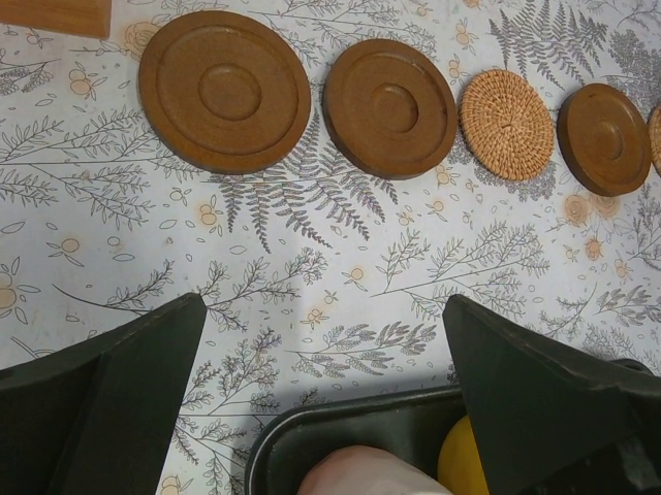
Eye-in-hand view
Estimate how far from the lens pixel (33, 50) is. 23.5 cm.
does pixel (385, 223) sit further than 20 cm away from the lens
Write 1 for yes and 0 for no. 1
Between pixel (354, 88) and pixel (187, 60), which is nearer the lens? Pixel (187, 60).
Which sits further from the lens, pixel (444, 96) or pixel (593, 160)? Pixel (593, 160).
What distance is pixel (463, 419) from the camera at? 28.0 cm.
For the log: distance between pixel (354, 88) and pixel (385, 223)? 10.1 cm.
